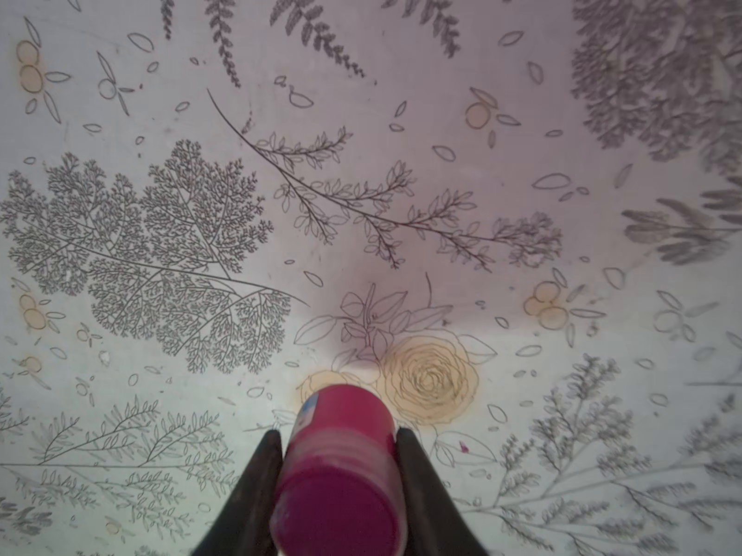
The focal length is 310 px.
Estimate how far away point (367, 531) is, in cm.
7.1
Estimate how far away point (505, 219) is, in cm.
11.0
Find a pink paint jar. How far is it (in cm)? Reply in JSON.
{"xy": [339, 510], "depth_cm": 7.1}
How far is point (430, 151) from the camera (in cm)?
10.5
